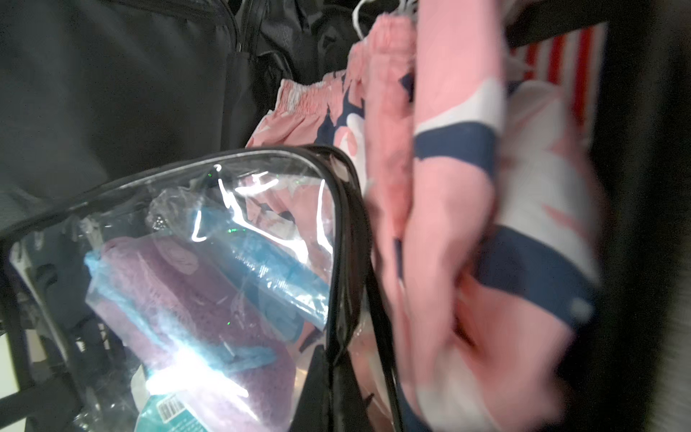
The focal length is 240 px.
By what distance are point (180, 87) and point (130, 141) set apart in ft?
0.264

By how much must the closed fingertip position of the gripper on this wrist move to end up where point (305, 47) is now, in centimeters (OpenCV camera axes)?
(-2.9, -22.9, 17.8)

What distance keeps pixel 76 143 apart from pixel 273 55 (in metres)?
0.229

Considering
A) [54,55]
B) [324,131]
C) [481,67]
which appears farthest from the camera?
[54,55]

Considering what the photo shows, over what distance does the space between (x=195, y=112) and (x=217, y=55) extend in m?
0.069

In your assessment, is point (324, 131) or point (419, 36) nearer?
point (419, 36)

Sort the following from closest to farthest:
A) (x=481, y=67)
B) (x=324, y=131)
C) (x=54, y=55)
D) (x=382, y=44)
(x=481, y=67)
(x=382, y=44)
(x=324, y=131)
(x=54, y=55)

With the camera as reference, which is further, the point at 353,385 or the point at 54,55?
the point at 54,55

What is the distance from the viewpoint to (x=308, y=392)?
0.224 feet

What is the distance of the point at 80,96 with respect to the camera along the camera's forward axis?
0.838 feet

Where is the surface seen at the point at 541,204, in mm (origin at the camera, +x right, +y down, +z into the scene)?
(57, -3, 65)

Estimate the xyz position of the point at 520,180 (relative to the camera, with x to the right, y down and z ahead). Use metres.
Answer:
(0.054, -0.010, 0.070)

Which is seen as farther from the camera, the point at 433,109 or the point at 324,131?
the point at 324,131

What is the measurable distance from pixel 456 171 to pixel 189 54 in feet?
1.112

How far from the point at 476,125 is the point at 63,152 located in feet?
1.233

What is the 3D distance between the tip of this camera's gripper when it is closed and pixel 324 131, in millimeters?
156

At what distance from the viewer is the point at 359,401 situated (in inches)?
2.41

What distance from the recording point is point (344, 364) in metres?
0.075

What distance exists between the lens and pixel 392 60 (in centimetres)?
10.7

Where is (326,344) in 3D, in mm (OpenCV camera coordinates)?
(-2, 38, 77)

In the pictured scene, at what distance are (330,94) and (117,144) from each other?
0.812ft

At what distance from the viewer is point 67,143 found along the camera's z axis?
0.838 ft

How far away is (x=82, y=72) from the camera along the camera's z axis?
0.254m

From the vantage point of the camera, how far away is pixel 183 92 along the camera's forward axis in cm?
28.6

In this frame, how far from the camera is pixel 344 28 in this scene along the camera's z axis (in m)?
0.214

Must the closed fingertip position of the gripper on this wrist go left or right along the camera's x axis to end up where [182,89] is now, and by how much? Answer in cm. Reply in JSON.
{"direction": "left", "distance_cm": 17.5}

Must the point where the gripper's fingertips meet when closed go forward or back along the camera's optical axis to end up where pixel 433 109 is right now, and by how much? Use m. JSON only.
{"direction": "back", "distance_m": 0.023}
